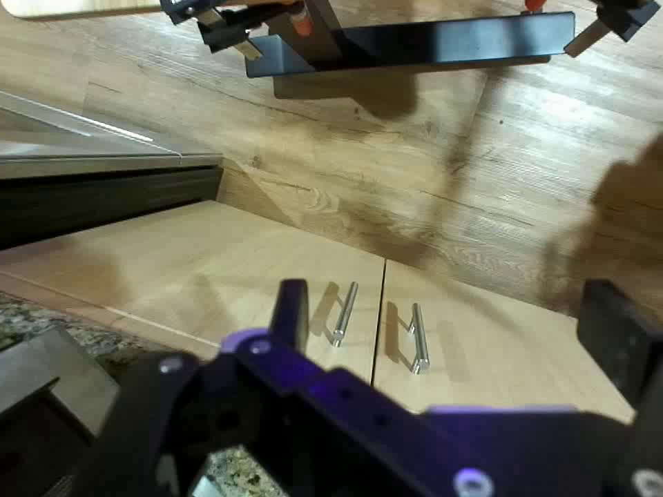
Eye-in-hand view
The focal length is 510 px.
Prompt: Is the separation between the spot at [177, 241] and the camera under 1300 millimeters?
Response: Yes.

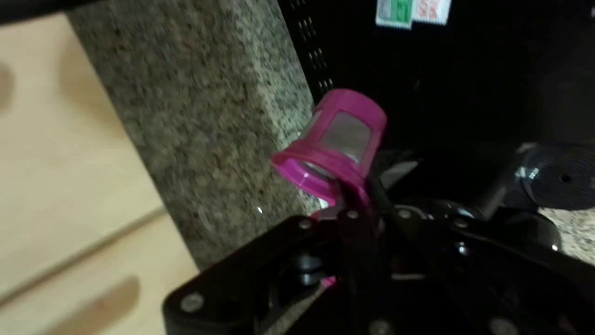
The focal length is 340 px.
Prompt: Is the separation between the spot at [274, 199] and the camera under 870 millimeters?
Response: Yes.

